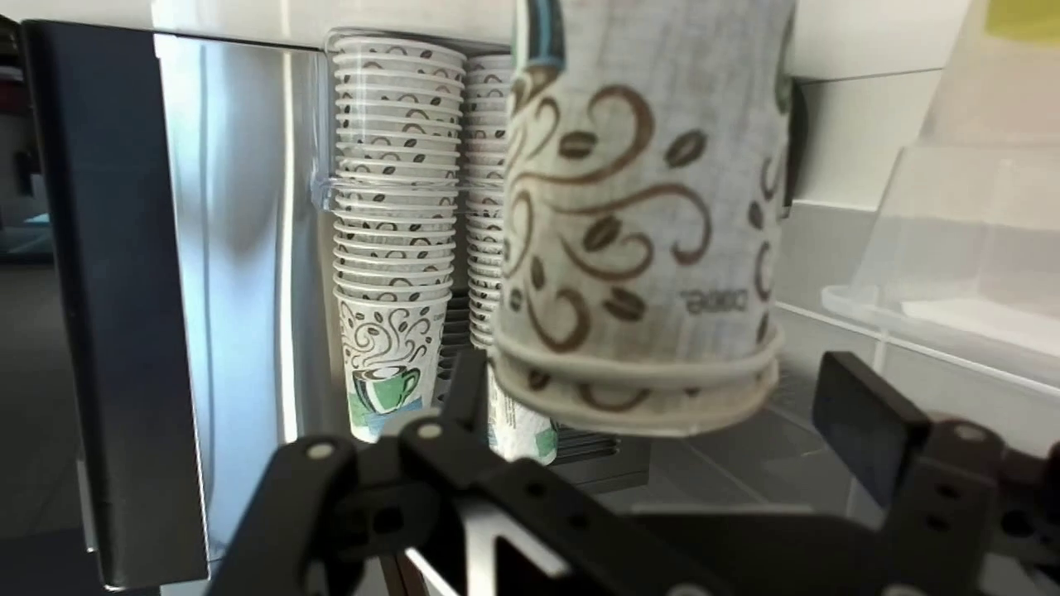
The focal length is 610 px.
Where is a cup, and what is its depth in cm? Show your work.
Position in the image: (392, 329)
Opposite edges: (343, 364), (436, 370)
Apparent span = √((436 − 343)² + (370 − 364)²) = 93 px
True span ≈ 6.8 cm
Depth = focal length × true span / apparent span = 610 × 6.8 / 93 = 44.6 cm
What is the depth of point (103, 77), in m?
0.42
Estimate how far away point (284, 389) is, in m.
0.53
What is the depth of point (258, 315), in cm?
50.2
